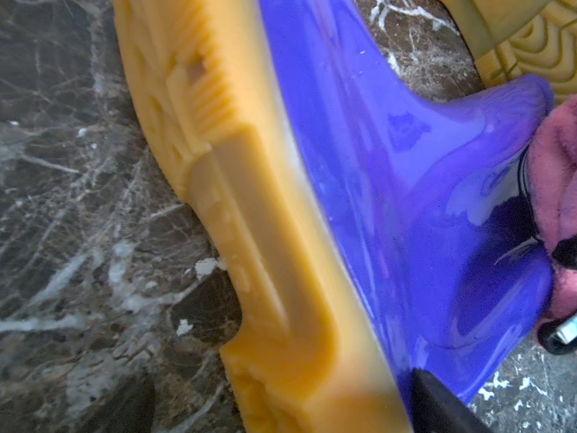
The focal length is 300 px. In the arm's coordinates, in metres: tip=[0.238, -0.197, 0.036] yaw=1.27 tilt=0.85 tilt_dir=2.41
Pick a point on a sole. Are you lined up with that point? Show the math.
Sole: at (551, 21)
Where the gripper would land, going straight down: (278, 388)
Error right in the image ~ 0.196 m
Error up in the image ~ 0.203 m
Image right, in the arm's axes = (cos(yaw), sin(yaw)) = (cos(1.27), sin(1.27)) = (0.296, 0.955)
Image up, in the arm's axes = (-sin(yaw), cos(yaw)) = (-0.955, 0.296)
Move = error right * image right + error up * image up = 0.196 * (0.296, 0.955) + 0.203 * (-0.955, 0.296) = (-0.136, 0.247) m
Target = tip + move = (0.238, -0.197) + (-0.136, 0.247) = (0.102, 0.050) m
Distance to move = sqrt((-0.136)**2 + 0.247**2) = 0.282 m
Lined up (within 0.02 m)? 0.282 >= 0.02, so no
